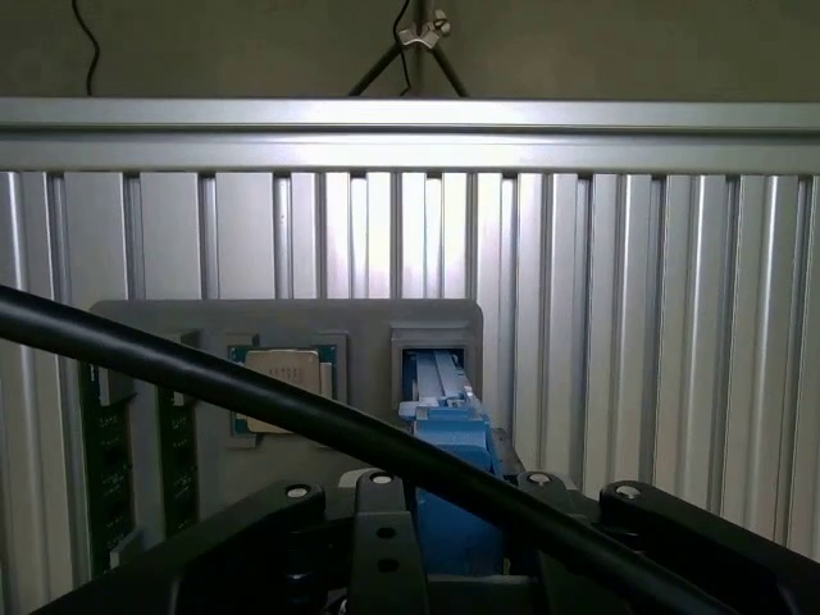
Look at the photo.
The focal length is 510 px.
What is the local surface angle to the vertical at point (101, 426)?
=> About 13 degrees
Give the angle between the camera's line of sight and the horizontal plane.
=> About 86 degrees
